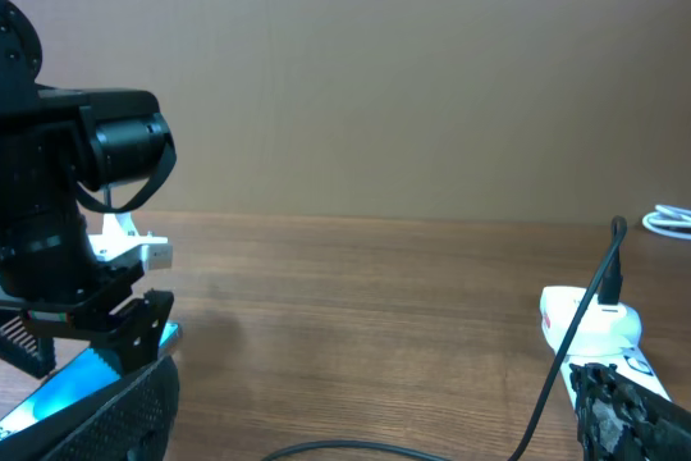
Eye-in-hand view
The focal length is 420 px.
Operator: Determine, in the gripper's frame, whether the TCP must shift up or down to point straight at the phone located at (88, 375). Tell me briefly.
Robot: Go down.
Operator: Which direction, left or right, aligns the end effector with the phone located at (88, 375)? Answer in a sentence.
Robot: The lateral correction needed for the phone located at (88, 375) is to the left.
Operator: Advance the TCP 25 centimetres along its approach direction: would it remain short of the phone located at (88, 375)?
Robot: No
